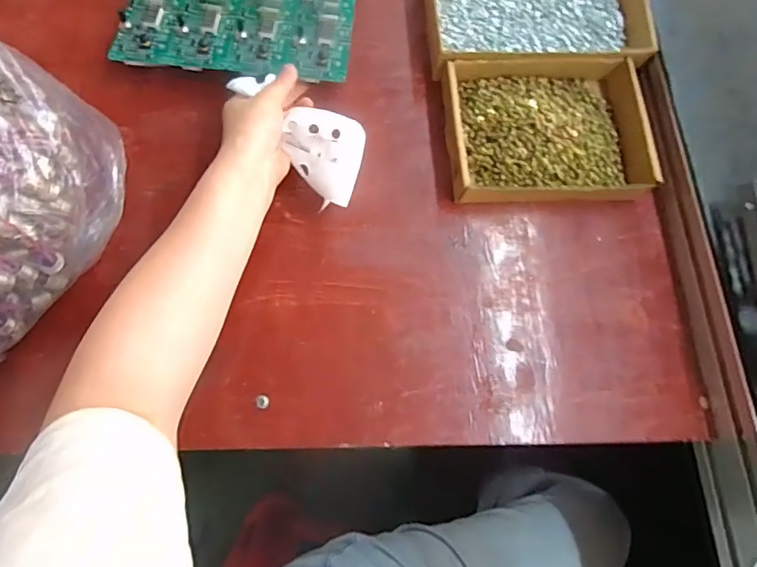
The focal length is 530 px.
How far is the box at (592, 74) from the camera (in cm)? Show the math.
Opposite edges: (444, 135), (652, 130)
Real size ~ 19.7 cm
Size in pixels = sqrt((652 - 444)**2 + (135 - 130)**2) = 208 px
Depth = focal length * real size / size in pixels = 530 * 19.7 / 208 = 50.2 cm
